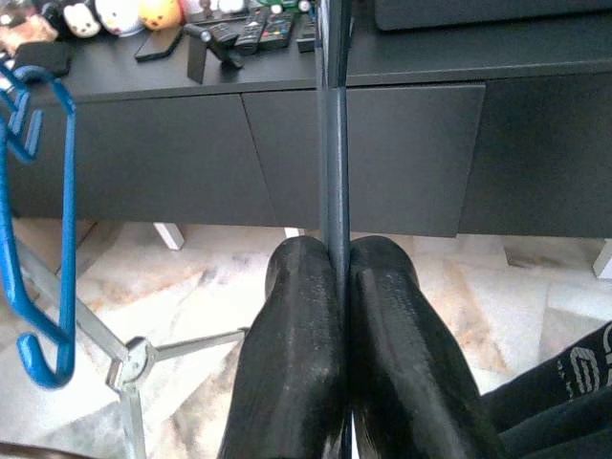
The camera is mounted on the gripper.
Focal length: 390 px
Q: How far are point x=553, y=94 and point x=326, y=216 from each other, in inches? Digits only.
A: 22.4
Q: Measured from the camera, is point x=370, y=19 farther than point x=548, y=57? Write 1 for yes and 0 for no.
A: 1
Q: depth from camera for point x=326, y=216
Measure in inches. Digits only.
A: 3.6
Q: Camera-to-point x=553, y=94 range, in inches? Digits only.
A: 20.6
